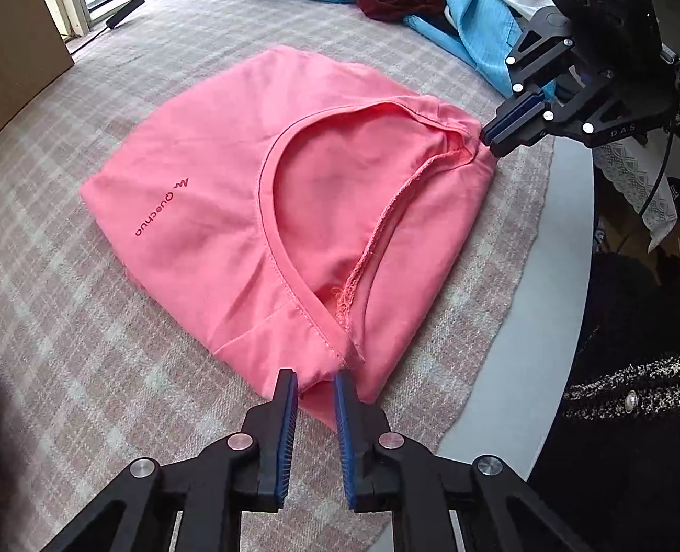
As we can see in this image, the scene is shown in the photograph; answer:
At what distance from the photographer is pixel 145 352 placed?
14.7cm

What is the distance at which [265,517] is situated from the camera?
127 mm

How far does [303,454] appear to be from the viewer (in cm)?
14.4

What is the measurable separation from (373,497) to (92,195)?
0.737 ft

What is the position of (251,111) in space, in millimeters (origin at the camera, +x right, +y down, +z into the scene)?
(-60, -116, 197)

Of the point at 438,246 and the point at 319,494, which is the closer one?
the point at 319,494

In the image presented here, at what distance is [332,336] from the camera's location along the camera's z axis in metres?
0.137

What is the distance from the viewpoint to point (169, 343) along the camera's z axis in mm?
151

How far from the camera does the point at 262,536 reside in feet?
0.402

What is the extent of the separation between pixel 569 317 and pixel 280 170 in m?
0.233

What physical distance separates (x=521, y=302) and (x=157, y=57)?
401mm

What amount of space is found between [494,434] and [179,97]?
0.316 m

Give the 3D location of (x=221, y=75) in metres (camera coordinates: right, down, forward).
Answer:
(-0.092, -0.165, 0.212)

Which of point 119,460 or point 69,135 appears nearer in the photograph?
point 119,460

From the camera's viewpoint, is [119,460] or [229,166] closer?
[119,460]

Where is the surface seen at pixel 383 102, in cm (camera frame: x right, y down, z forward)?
(3.2, -12.4, 20.5)

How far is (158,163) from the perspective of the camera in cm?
17.1

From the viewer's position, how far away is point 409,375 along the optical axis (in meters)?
0.167

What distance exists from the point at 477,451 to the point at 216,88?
305 mm

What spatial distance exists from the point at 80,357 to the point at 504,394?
0.258m

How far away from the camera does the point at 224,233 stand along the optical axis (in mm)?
159
